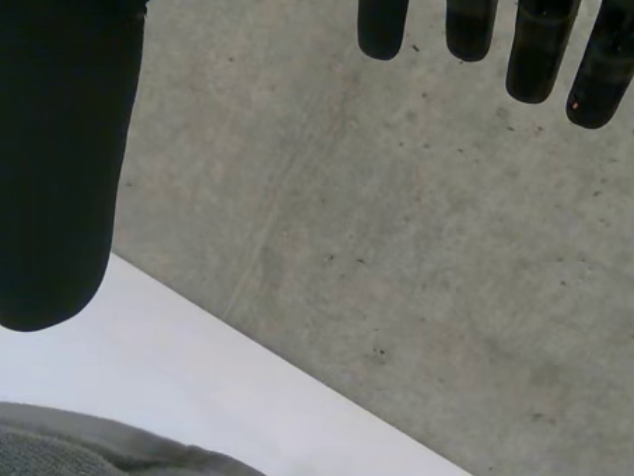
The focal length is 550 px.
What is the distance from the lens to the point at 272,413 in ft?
2.036

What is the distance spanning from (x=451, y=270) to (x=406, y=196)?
10.5cm

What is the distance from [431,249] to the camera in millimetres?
661

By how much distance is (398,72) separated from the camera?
2.153ft

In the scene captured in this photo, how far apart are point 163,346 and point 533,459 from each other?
1.518 feet

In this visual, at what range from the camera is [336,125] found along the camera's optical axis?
2.256ft

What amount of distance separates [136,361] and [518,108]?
51.0 cm

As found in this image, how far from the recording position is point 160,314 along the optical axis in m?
0.715

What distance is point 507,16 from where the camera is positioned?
60.8cm

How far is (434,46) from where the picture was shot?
640 millimetres

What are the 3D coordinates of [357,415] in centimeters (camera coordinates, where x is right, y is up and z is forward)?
(5.2, -22.2, 68.4)

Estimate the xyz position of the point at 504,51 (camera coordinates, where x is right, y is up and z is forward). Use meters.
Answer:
(0.213, 0.212, 0.613)

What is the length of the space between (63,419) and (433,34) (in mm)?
539

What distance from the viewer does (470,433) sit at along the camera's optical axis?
663mm

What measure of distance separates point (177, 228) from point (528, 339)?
48.2 cm

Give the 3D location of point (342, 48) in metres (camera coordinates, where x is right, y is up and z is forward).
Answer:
(0.032, 0.232, 0.677)

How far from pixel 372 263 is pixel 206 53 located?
35.1cm

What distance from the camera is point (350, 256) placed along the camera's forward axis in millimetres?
695
